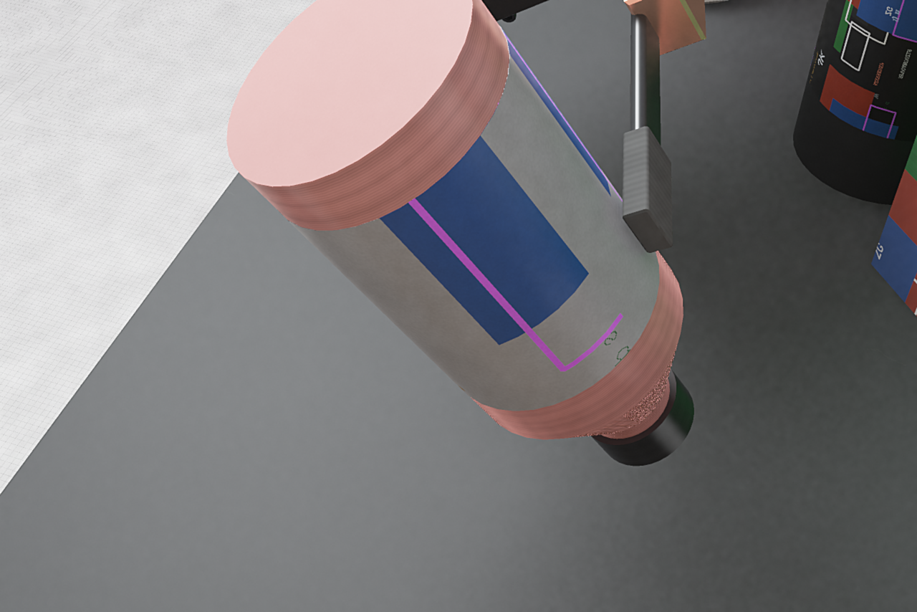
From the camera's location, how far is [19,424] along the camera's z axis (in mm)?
1449

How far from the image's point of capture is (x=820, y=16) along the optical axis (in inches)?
28.06

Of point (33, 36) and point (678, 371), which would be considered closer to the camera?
point (678, 371)

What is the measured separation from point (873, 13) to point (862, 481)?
20.8 centimetres

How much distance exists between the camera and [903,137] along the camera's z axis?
570 millimetres

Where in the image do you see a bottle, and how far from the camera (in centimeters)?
[468,217], 24.8 centimeters

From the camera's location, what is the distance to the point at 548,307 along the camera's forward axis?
0.271 metres

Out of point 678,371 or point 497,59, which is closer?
point 497,59

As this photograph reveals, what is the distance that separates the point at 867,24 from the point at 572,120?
162 millimetres

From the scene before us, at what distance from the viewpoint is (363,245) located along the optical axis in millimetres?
251

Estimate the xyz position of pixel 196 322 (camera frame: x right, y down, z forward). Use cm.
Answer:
(-11.8, 0.8, 54.5)

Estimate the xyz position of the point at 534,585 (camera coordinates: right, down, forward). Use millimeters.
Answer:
(28, 105, 455)

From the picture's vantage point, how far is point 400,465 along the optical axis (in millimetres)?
492

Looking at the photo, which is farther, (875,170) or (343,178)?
(875,170)

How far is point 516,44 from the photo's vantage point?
69.2cm

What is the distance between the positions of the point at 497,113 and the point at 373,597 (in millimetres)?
257

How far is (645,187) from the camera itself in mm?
287

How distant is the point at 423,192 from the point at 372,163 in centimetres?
1.3
